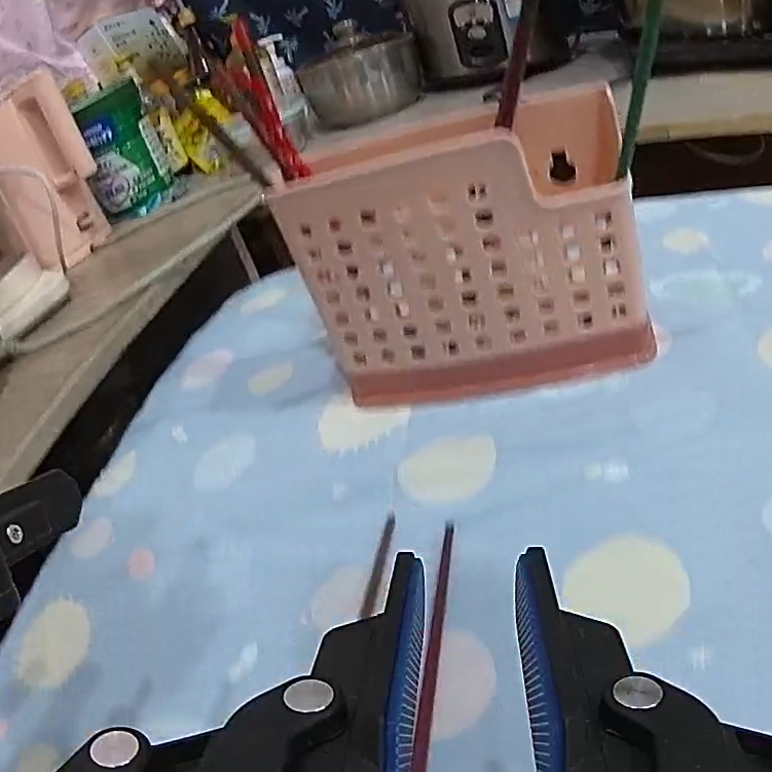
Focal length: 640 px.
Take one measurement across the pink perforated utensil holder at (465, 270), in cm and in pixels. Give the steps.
True size ≈ 15.8 cm
Opposite edges: (435, 120), (485, 391)
Size in pixels = √((485 − 435)² + (391 − 120)²) = 276 px
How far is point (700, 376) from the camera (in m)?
0.329
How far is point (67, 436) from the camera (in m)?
0.440
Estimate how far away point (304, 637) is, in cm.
27.0
